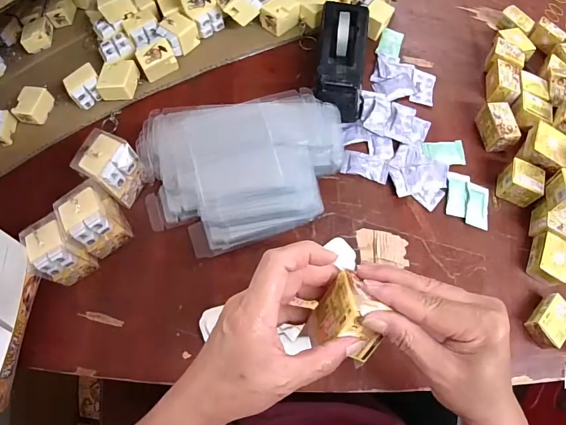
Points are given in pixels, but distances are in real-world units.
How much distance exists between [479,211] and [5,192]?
0.621 metres

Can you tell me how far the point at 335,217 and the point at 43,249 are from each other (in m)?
0.317

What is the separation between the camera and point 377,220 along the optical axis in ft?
1.499

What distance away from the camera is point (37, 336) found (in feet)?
1.360

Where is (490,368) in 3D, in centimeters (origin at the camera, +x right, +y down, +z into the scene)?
(13.8, 9.7, 22.9)

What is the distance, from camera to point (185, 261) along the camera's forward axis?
17.39 inches

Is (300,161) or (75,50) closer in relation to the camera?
(300,161)

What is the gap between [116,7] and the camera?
1.549ft

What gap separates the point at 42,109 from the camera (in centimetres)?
47.4

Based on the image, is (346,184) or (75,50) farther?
(75,50)

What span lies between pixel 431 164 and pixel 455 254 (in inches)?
4.39

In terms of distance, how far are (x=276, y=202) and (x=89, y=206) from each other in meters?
0.197

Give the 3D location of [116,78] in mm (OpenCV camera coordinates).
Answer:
(-206, -176, 469)

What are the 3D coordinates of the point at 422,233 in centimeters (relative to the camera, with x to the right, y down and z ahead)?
(16.1, 2.1, 45.2)

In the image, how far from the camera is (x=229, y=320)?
10.16 inches

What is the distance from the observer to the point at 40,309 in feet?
1.382

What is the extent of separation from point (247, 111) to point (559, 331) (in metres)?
0.431

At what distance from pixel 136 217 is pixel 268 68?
261 mm

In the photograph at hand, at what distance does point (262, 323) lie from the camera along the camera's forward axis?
254 millimetres

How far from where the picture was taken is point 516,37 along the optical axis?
1.660 feet
